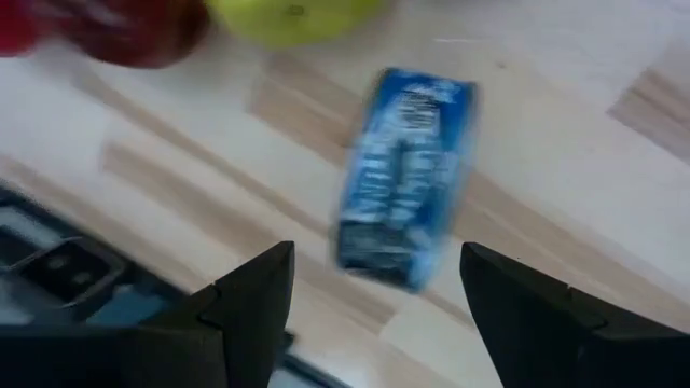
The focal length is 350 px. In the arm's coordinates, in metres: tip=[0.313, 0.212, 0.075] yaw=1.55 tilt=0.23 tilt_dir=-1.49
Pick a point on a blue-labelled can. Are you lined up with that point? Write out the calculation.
Blue-labelled can: at (404, 181)
Where the gripper would land: (379, 253)
Error right in the picture ≈ 0.007 m
Error up in the picture ≈ 0.023 m
Picture right, in the arm's axes = (cos(yaw), sin(yaw)) = (cos(1.55), sin(1.55)) = (0.021, 1.000)
Picture up, in the arm's axes = (-sin(yaw), cos(yaw)) = (-1.000, 0.021)
Move = error right × picture right + error up × picture up = 0.007 × (0.021, 1.000) + 0.023 × (-1.000, 0.021) = (-0.023, 0.007) m
Goal = tip + move = (0.313, 0.212) + (-0.023, 0.007) = (0.290, 0.219) m
Length of the move = √((-0.023)² + 0.007²) = 0.024 m
Lined up (within 0.02 m)? 0.024 ≥ 0.02, so no
